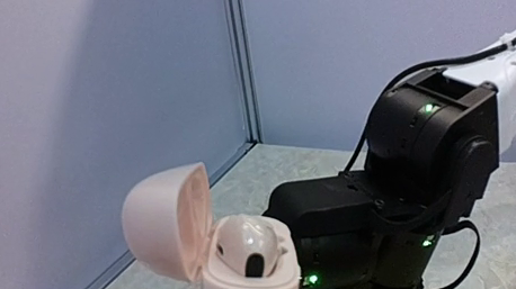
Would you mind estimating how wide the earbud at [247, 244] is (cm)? 1.3cm
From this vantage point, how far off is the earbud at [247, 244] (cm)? 7.3cm
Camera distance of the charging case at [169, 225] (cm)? 7.1cm
